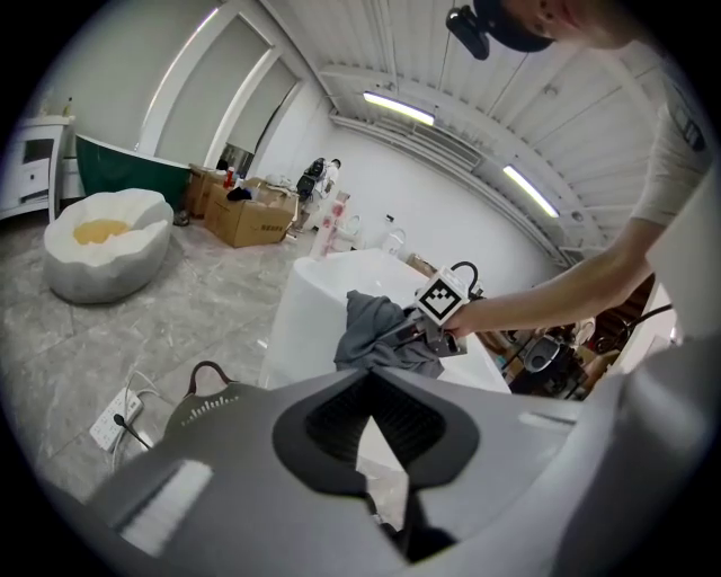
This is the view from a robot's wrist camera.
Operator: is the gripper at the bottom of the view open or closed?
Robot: it looks partly open, with a gap between the two jaws.
Operator: Please tell me whether pixel (245, 357) or the spot at (379, 331) is farther from the camera.
Robot: pixel (245, 357)
Operator: So how far is pixel (330, 330) from the spot at (379, 331)?
Robot: approx. 0.12 m
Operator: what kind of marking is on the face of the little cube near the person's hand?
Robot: a black and white square marker pattern
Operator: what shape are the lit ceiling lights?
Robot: long and thin, like bars
